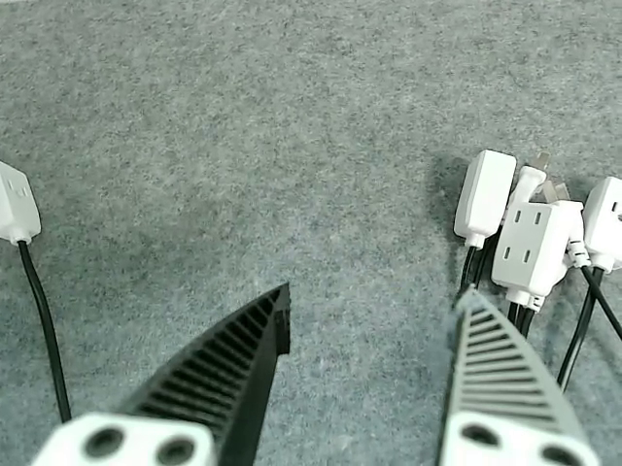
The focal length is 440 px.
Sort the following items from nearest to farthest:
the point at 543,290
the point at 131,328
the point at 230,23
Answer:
the point at 543,290 < the point at 131,328 < the point at 230,23

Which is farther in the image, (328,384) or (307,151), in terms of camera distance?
(307,151)

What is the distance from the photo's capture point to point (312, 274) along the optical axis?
0.264m

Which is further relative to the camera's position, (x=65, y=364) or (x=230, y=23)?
(x=230, y=23)

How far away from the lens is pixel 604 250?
244 mm

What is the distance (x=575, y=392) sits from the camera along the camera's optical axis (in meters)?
0.235

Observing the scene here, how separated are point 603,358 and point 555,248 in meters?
0.070

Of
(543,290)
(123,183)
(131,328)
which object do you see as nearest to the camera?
(543,290)

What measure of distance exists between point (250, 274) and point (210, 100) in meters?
0.130

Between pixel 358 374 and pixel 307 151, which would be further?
pixel 307 151

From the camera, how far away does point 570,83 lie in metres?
0.300

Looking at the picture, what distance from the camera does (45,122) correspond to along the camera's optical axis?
30.8 centimetres

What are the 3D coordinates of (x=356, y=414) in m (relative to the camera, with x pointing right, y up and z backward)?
(0.025, -0.097, -0.237)

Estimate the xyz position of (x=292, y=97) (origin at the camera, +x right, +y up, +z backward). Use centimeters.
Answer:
(-1.2, 9.5, -30.6)

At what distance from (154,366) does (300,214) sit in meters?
0.124

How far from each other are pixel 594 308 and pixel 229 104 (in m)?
0.260

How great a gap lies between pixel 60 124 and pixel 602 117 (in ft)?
1.204

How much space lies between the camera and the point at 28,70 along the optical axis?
1.066 feet

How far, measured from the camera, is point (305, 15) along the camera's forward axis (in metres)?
0.329

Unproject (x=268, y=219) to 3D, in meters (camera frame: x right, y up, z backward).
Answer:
(-0.026, 0.009, -0.277)

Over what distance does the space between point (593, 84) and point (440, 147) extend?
116 millimetres

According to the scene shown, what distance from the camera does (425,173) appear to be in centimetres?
28.2

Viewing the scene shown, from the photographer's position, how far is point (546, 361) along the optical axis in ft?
0.794
